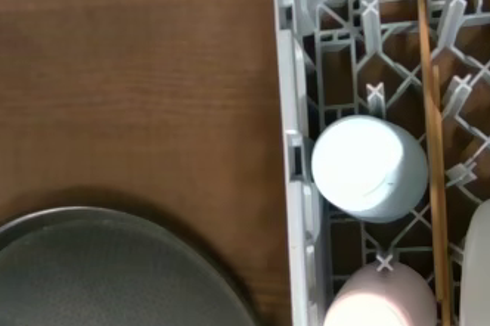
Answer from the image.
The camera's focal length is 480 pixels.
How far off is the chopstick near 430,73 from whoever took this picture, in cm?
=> The depth is 36.0 cm.
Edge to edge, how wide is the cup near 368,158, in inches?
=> Looks like 2.4 in.
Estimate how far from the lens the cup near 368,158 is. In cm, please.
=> 28.8 cm.
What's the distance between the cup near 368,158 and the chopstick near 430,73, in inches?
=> Close to 4.6 in.
